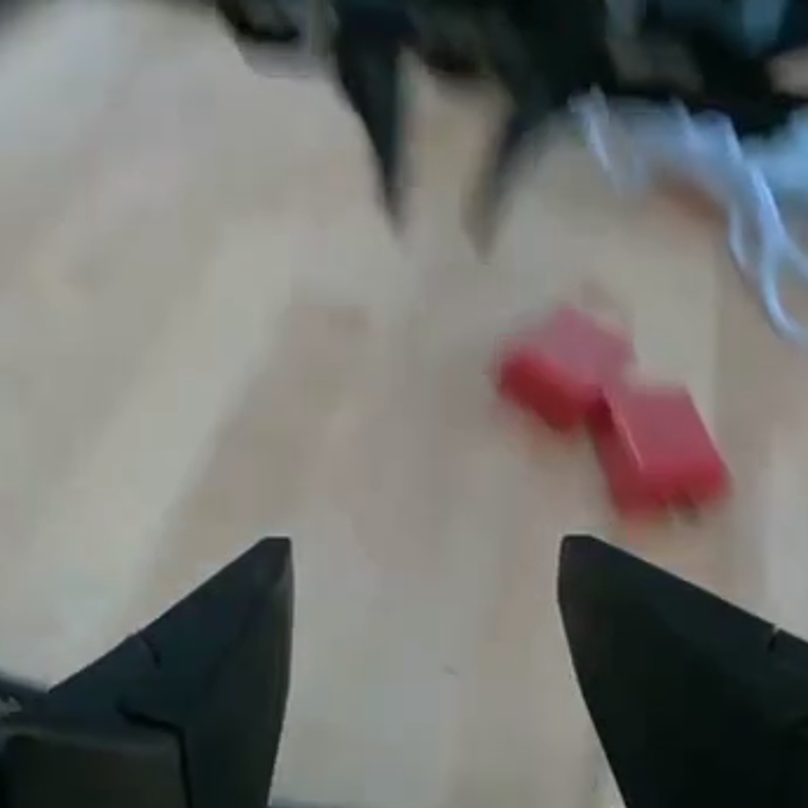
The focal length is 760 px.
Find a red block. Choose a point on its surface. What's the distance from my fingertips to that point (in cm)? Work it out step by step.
Where the fingertips would meet: pixel (423, 562), depth: about 11.0 cm
Red block: pixel (567, 359), depth: about 37.1 cm
Forward = object depth - fingertip depth = 37.1 - 11.0 = 26.1 cm
Right of the fingertips: about 9.5 cm
Down from the fingertips: about -5.3 cm
Distance = sqrt(forward^2 + right^2 + down^2) = sqrt(26.1^2 + 9.5^2 + (-5.3)^2) = 28.3 cm
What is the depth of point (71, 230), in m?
0.42
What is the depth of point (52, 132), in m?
0.47
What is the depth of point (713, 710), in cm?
6.8
